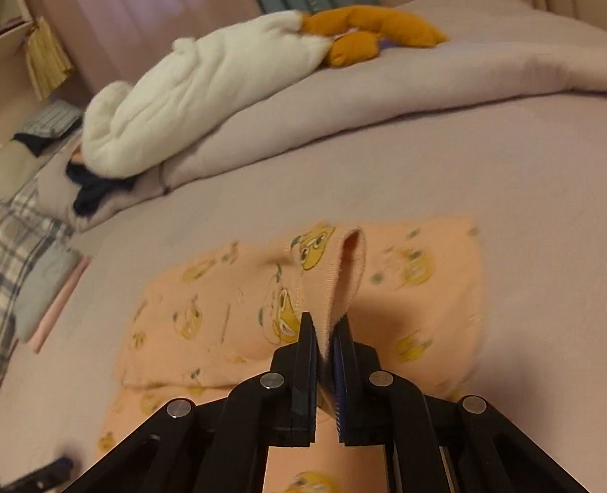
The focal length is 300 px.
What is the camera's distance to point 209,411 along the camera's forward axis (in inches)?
2.78

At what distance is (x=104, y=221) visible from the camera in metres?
0.69

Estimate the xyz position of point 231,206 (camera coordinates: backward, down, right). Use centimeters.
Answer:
(-42.7, -5.7, -10.4)

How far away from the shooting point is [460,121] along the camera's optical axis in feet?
1.10

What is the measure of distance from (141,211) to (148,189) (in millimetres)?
51

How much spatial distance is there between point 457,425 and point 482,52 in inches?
17.63

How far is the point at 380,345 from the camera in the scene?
19.1 centimetres

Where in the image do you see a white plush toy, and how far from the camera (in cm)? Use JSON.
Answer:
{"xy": [206, 89], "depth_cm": 44.4}

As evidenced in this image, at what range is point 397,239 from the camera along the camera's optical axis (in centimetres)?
24.3

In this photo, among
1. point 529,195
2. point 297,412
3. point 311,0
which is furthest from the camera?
point 311,0

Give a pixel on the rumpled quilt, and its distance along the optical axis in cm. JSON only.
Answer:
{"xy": [471, 84], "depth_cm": 31.5}

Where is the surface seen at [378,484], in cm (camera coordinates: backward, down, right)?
(-13.1, 13.8, 4.0)

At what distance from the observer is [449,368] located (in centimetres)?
16.0

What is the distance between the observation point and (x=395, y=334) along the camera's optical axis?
0.19m

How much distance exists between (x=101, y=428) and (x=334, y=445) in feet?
0.87

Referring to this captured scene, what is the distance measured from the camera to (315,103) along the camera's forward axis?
0.41 m

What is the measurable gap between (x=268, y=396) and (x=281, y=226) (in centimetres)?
28.1

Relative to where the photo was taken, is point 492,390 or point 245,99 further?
point 245,99

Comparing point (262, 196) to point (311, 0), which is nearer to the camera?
point (262, 196)
